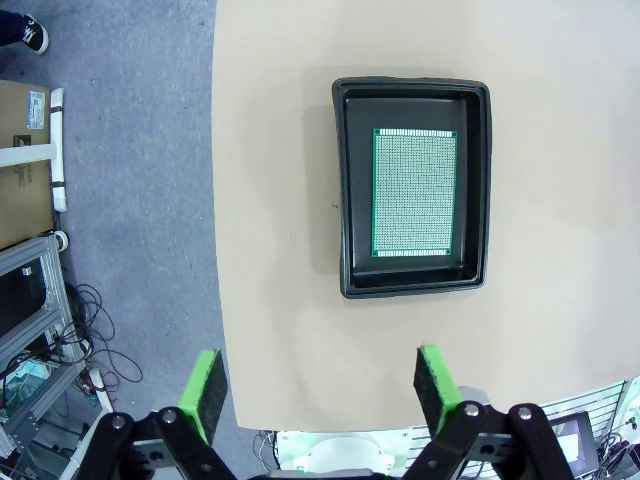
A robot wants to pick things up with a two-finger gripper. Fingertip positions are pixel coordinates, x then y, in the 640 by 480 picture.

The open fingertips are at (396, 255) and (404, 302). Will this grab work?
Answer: Yes

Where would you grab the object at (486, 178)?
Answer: [[325, 182], [360, 183]]

